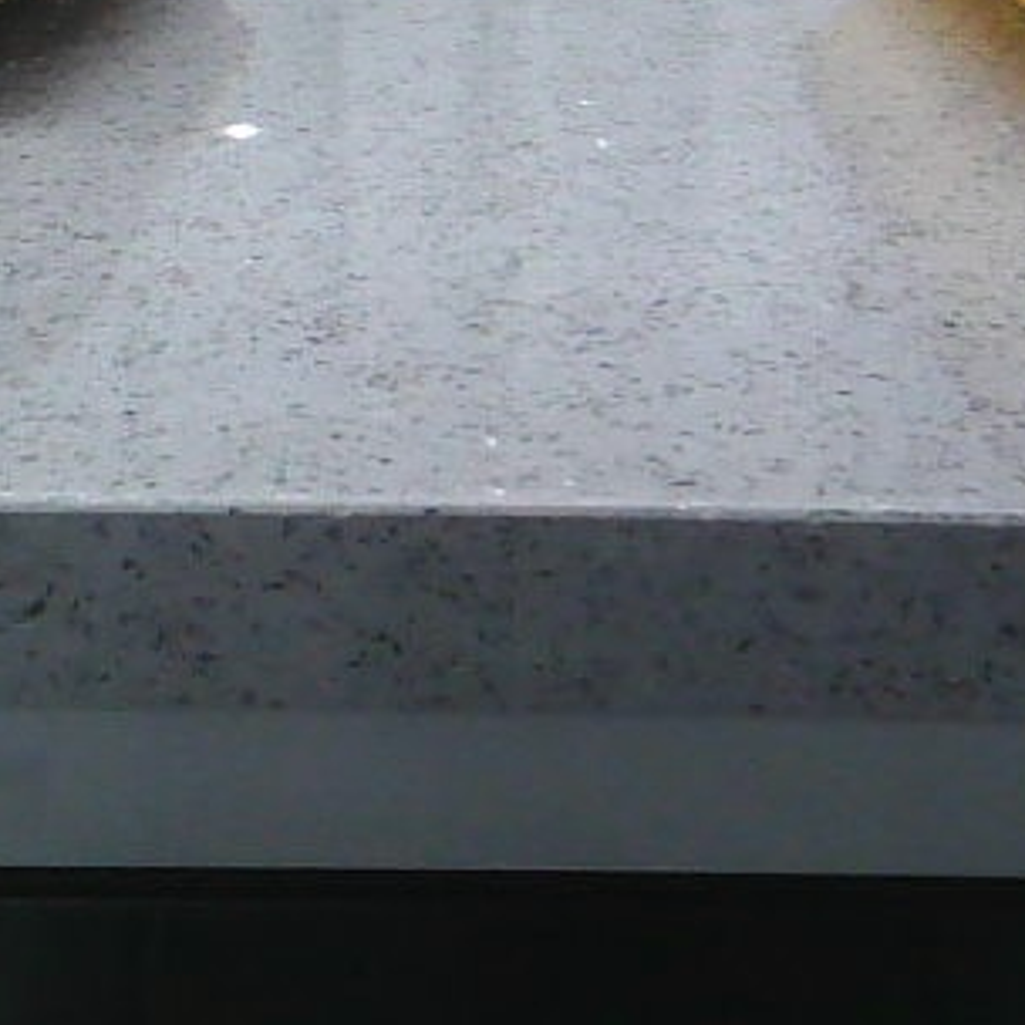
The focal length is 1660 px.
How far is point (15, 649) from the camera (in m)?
0.262
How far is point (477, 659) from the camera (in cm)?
26.1
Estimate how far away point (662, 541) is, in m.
0.251
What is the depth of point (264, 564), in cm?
25.5
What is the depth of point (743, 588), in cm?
25.4
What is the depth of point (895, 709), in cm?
26.2
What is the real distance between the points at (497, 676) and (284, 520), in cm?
4.2
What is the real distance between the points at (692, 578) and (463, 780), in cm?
7.0
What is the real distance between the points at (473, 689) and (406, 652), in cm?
1.3
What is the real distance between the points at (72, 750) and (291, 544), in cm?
7.4
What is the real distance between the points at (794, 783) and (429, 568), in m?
0.087
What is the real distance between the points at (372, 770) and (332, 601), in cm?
5.3
